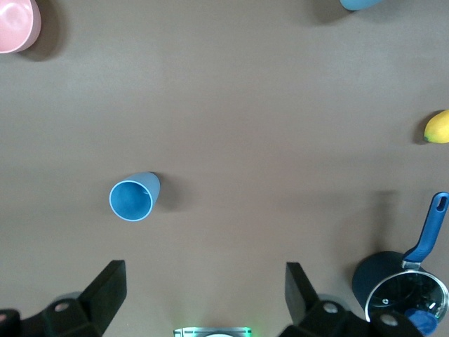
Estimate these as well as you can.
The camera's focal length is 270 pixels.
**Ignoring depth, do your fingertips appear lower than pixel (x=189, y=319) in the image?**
no

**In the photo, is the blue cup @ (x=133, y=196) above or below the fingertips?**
above

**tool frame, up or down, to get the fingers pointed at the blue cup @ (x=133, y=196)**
down

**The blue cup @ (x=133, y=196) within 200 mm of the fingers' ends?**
no

